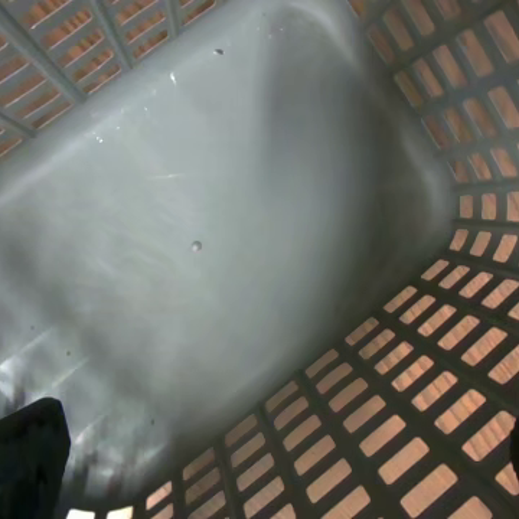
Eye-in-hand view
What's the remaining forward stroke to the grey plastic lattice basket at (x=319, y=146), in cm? 26.7cm.
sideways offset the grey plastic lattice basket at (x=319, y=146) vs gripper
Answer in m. Right 0.024m.
